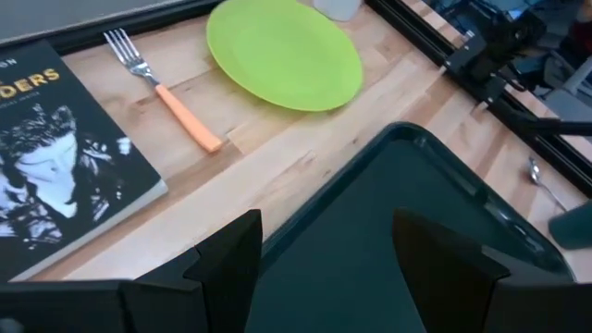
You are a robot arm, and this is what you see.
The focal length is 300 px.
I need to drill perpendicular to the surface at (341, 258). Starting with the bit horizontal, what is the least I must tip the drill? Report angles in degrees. 89
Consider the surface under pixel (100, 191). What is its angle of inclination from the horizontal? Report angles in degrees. 11
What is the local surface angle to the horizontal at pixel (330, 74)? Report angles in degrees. 6
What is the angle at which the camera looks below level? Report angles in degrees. 54
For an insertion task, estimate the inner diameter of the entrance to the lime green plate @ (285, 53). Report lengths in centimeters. 24
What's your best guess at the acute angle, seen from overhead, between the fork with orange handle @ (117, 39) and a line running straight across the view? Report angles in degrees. 45
